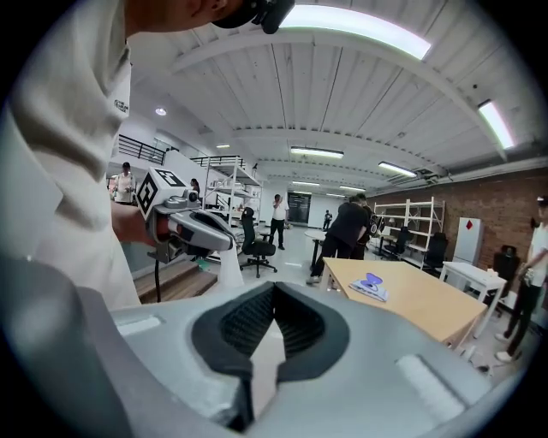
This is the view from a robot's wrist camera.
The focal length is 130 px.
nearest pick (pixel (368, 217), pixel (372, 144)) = pixel (368, 217)
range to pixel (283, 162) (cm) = 456
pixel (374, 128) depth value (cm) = 185
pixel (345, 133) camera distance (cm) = 232
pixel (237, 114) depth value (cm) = 210
